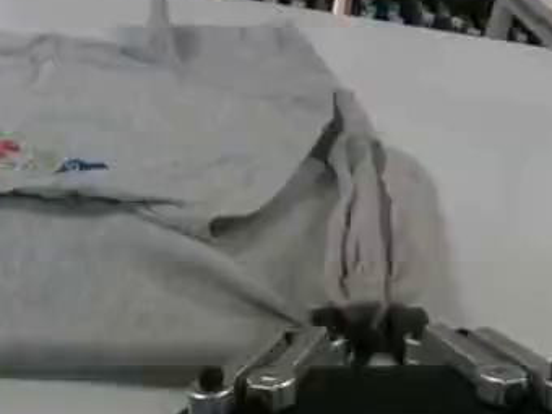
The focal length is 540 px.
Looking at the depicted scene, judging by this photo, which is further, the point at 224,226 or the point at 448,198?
the point at 448,198

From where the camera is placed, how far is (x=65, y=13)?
0.554 meters

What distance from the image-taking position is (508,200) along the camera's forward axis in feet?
1.234

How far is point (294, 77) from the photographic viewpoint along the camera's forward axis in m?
0.495

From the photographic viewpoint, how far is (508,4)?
113.6 centimetres

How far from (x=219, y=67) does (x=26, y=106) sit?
6.38 inches

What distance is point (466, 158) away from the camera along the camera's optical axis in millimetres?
418

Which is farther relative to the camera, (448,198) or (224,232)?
(448,198)

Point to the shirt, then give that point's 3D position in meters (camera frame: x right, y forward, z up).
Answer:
[75,208], at (-0.108, 0.312, -0.001)

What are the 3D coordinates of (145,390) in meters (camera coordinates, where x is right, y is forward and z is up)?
(-0.053, 0.233, -0.076)

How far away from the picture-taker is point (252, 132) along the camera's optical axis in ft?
1.302

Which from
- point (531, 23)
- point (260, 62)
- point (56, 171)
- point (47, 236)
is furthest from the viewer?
point (531, 23)

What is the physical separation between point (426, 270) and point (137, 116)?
0.236 metres

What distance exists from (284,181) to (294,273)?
0.084m

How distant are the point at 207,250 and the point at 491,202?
0.212 metres

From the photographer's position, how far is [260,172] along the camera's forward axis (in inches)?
13.80

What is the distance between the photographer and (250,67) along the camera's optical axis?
1.646 ft

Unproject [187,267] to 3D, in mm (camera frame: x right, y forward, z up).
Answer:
(-43, 277, -30)
